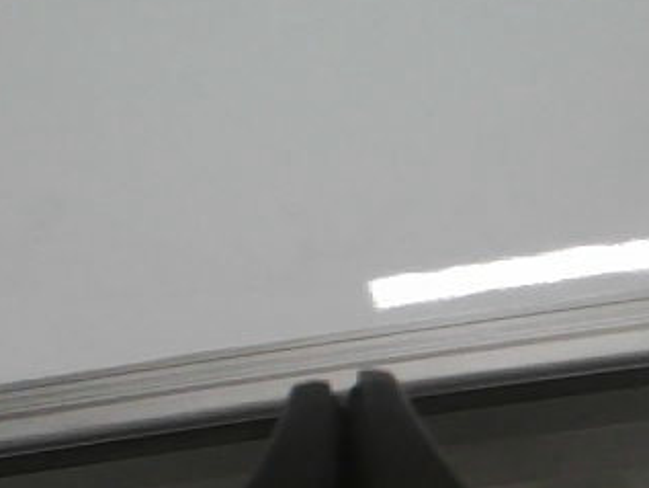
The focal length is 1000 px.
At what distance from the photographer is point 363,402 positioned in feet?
0.347

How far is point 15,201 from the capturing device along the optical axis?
1.041 feet

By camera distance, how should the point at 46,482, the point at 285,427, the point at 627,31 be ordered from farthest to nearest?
the point at 46,482
the point at 627,31
the point at 285,427

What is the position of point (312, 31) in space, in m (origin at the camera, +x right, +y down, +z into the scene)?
(-0.004, -0.066, 0.308)

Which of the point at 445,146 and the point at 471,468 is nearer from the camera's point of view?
the point at 445,146

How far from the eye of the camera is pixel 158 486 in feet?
1.088

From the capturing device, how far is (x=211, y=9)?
31.3cm

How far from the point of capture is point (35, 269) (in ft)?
1.032

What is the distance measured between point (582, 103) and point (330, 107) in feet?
0.247

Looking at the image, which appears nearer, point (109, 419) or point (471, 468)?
point (109, 419)

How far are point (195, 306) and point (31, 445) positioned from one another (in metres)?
0.063

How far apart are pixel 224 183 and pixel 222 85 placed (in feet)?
0.102

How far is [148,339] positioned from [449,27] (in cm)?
13.1

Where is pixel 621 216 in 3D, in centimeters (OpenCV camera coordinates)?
(8.6, -0.8, 28.9)

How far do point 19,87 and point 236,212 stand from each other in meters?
0.082

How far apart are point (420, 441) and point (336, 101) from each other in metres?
0.217

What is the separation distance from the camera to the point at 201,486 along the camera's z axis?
333 millimetres

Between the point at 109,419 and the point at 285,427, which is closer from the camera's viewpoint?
the point at 285,427

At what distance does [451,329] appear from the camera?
29.3 cm

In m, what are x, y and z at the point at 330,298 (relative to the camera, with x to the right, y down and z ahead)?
(0.002, 0.016, 0.300)

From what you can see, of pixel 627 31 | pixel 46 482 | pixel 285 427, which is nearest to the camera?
pixel 285 427

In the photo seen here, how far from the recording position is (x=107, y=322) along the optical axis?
310 mm

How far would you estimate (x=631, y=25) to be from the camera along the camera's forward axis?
29.3 centimetres
